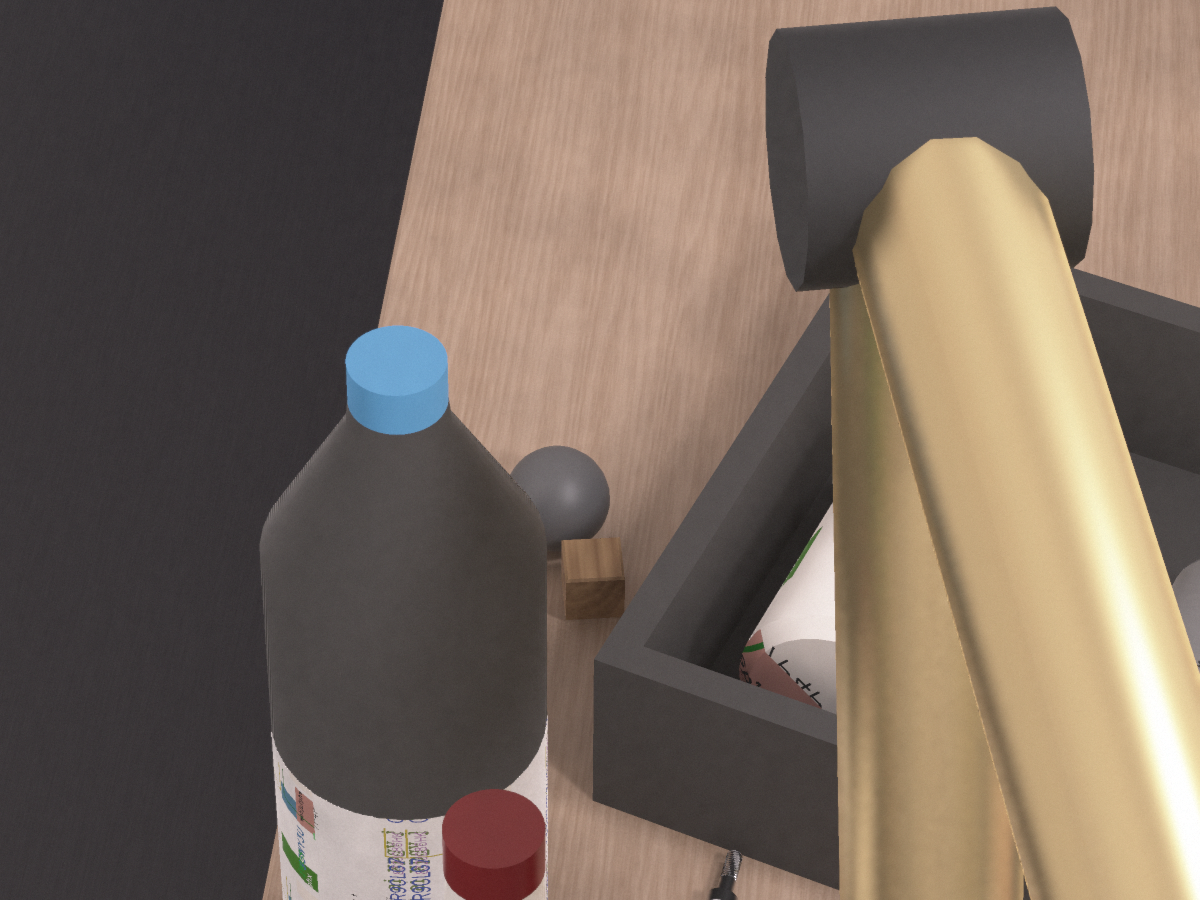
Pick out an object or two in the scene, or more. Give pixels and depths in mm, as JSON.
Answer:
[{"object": "bolt", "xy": [727, 878], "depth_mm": 1564}, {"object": "ball", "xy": [565, 492], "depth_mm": 1660}]

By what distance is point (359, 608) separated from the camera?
133.3 cm

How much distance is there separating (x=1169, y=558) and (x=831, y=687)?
0.620 ft

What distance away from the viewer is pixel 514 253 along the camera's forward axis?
180.6 centimetres

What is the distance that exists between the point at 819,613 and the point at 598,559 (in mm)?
135

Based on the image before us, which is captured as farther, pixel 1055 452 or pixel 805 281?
pixel 805 281

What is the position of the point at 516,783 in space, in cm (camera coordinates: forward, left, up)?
(140.4, 2.6, -10.5)

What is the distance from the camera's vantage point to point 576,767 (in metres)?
1.611

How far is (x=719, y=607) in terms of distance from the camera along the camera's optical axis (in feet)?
5.337

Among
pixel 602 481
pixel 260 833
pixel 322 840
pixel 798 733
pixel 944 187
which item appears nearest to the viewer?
pixel 944 187

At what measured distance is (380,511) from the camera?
132.3 cm

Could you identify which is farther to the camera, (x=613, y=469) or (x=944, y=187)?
(x=613, y=469)

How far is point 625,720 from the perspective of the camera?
1.562 metres

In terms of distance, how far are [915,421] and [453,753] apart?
0.266 meters

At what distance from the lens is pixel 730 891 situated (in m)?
1.557

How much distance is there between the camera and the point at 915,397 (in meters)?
1.163

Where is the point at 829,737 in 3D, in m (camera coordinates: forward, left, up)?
(1.522, -0.078, -0.098)

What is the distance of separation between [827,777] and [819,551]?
0.089 m
